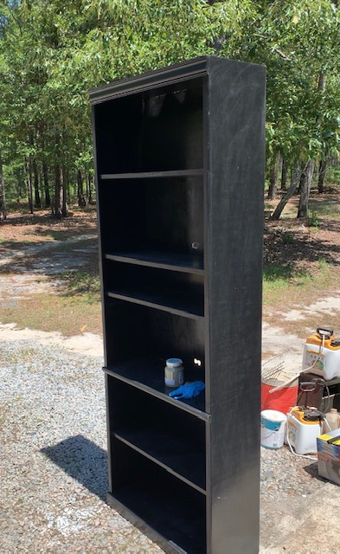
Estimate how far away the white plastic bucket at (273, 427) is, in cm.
370.7
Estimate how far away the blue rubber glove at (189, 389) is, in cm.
250.8
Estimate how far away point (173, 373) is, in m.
2.65
